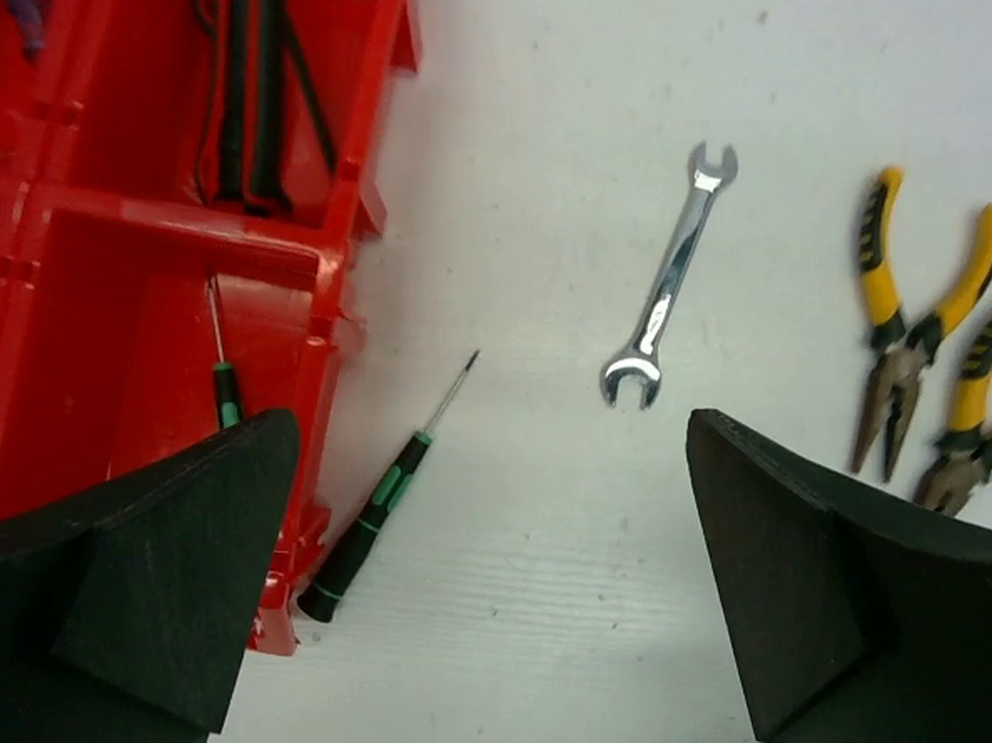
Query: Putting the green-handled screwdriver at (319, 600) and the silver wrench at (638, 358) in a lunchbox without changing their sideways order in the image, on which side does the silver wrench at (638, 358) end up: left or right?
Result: Right.
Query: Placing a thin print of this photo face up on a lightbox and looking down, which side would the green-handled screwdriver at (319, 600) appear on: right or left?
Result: Left.
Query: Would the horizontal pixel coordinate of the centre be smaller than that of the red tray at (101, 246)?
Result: No.
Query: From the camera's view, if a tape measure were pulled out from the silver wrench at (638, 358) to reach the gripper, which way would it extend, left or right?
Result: Left.
